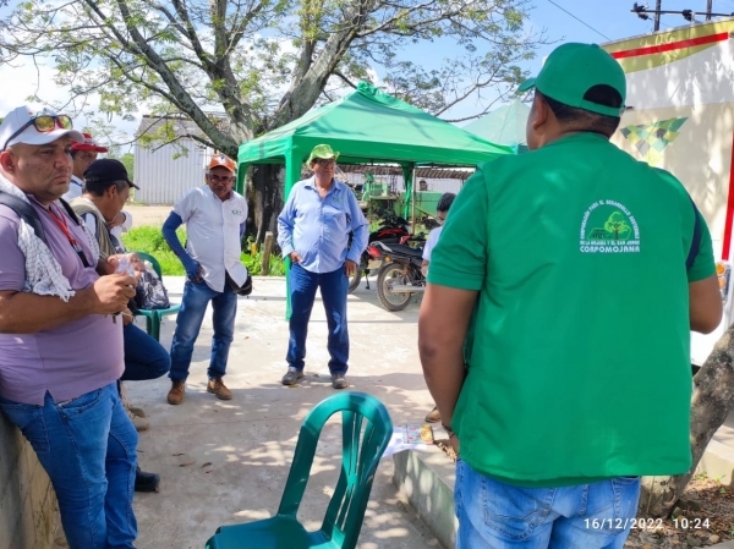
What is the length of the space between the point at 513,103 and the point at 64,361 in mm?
11329

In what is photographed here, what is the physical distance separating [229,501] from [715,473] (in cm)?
271

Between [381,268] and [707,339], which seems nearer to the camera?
[707,339]

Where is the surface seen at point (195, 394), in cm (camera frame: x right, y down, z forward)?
(-140, 98, 502)

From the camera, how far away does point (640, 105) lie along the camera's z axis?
5.09 m

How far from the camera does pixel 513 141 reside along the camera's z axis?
1117 cm

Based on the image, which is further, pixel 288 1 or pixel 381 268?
pixel 288 1

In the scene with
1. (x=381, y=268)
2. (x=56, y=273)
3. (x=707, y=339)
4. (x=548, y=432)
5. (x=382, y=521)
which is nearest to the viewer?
(x=548, y=432)

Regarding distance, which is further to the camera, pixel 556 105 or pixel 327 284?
pixel 327 284

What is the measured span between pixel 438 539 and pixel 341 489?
0.81m

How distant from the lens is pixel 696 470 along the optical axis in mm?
3527

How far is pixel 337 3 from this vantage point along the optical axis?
11.2 metres

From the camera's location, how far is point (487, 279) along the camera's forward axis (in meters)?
1.41

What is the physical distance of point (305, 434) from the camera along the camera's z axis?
8.46 ft

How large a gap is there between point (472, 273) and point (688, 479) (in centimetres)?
222

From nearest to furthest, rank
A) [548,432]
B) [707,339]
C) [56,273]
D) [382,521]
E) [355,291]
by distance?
1. [548,432]
2. [56,273]
3. [382,521]
4. [707,339]
5. [355,291]

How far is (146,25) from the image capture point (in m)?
11.6

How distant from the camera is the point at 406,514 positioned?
333 cm

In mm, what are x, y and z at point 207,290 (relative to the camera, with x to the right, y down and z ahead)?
(-1209, 120, 4664)

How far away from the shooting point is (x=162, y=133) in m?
14.1

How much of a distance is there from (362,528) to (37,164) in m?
2.29

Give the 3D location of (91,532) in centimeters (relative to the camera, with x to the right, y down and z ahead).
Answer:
(-100, 94, 224)

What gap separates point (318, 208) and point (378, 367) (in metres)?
1.74
